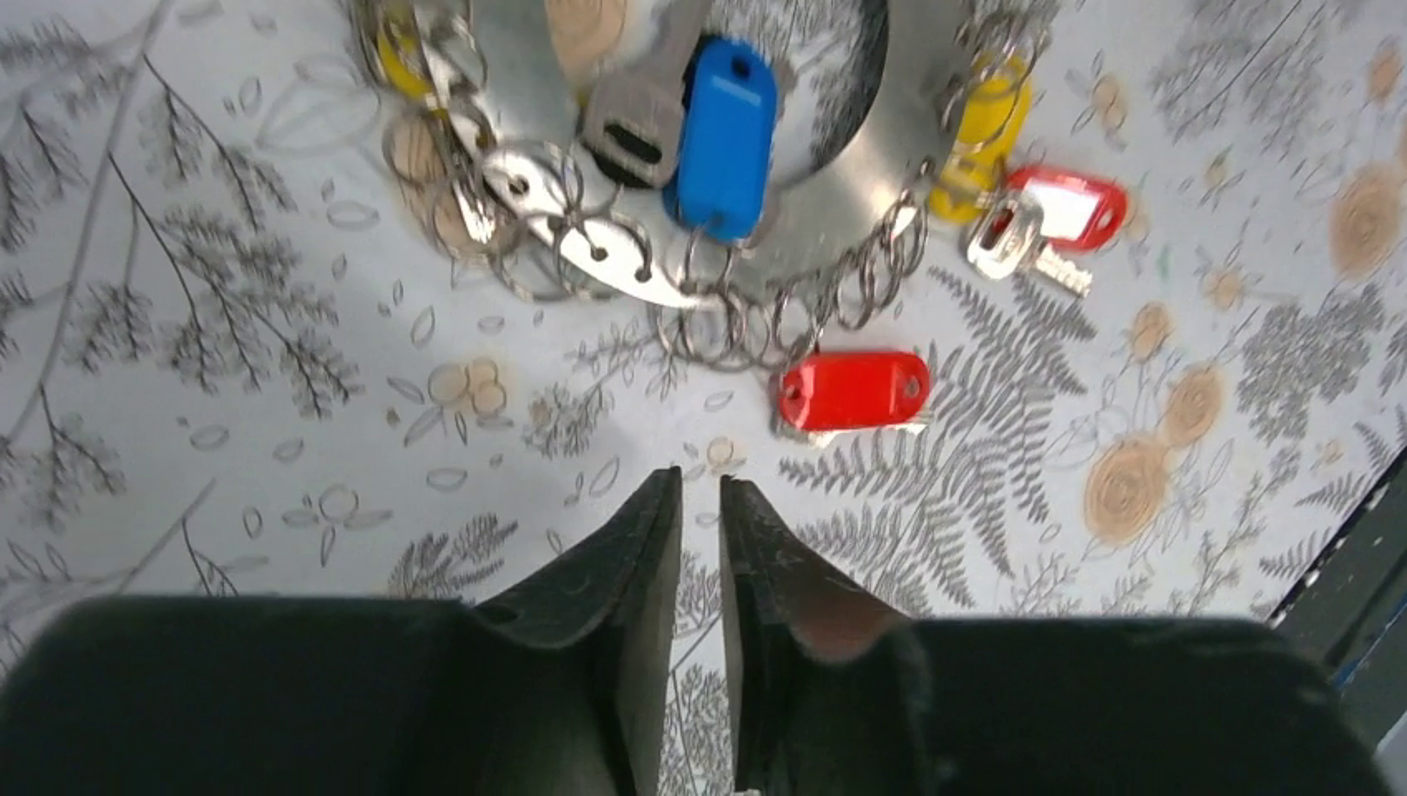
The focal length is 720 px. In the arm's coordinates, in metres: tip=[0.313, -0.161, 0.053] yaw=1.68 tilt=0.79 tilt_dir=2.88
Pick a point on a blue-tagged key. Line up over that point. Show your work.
Blue-tagged key: pixel (730, 123)
Where the gripper would land: (644, 455)
Gap right in the picture ≈ 0.018 m
Gap up in the picture ≈ 0.082 m
Picture right, in the arm's axes = (cos(yaw), sin(yaw)) = (cos(1.68), sin(1.68)) = (-0.109, 0.994)
Picture up, in the arm's axes = (-sin(yaw), cos(yaw)) = (-0.994, -0.109)
Move = gap right × picture right + gap up × picture up = 0.018 × (-0.109, 0.994) + 0.082 × (-0.994, -0.109) = (-0.083, 0.009) m
New position = tip + move = (0.313, -0.161) + (-0.083, 0.009) = (0.230, -0.152) m
Distance to move = √((-0.083)² + 0.009²) = 0.083 m
Lined up before moving (within 0.02 m)? 0.083 ≥ 0.02, so no
